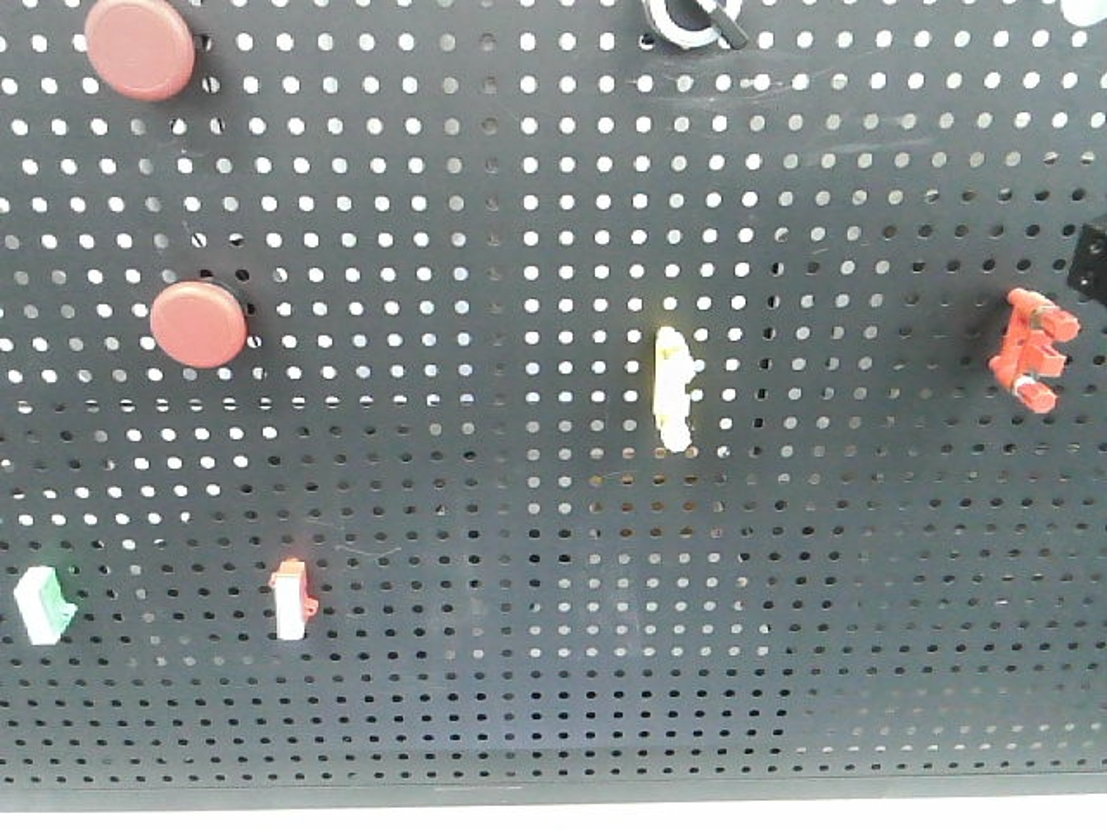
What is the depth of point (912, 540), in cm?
44.9
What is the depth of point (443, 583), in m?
0.455
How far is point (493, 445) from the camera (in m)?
0.420
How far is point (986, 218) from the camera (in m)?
0.375
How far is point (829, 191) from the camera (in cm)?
36.9
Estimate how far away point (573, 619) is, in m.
0.467
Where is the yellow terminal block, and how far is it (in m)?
(671, 402), 0.367 m
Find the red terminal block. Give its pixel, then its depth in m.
(1030, 355), 0.374 m
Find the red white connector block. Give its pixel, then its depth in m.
(294, 604), 0.437 m
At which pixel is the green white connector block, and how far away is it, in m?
(45, 609), 0.432 m
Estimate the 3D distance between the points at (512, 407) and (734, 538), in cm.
13.7
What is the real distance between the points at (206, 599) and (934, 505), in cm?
38.7
